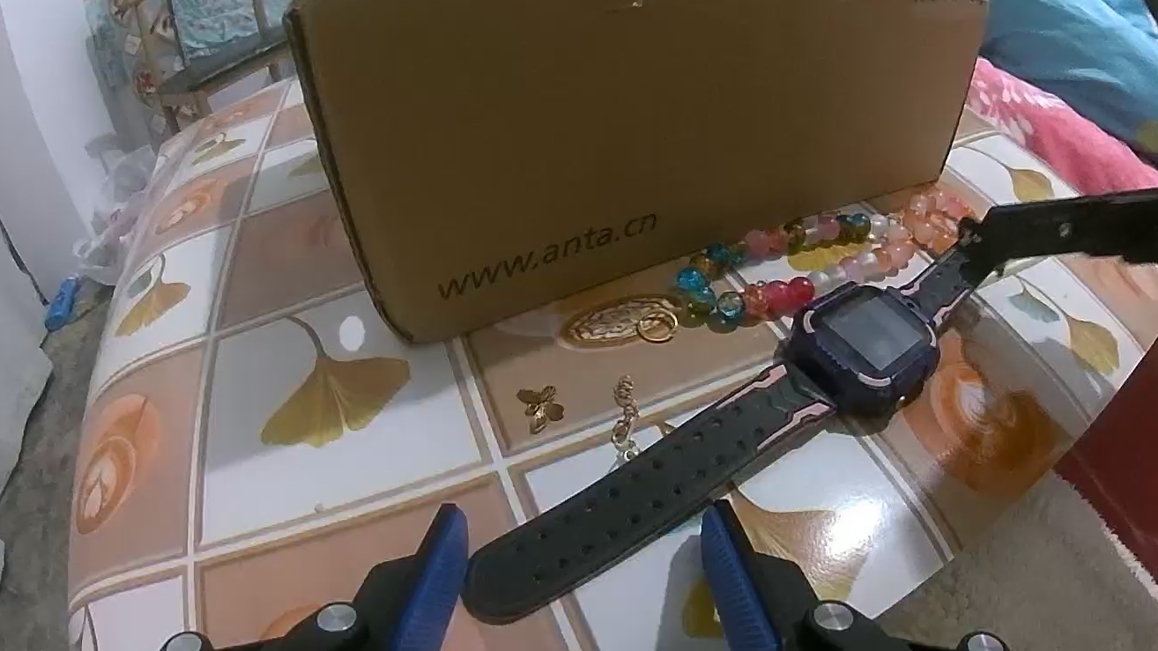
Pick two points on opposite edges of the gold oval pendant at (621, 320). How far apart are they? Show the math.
Real span ≈ 3.9 cm
Opposite edges: (563, 340), (674, 304)
Span in pixels = √((674 − 563)² + (340 − 304)²) = 117 px
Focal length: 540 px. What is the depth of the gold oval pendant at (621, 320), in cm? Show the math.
Distance = focal length × real span / span in pixels = 540 × 3.9 / 117 = 18.0 cm
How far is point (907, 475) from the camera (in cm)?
13.1
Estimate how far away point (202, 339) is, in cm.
17.7
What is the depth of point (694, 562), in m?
0.120
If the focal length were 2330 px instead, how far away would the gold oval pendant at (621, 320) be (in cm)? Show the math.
Distance = focal length × real span / span in pixels = 2330 × 3.9 / 117 = 77.7 cm
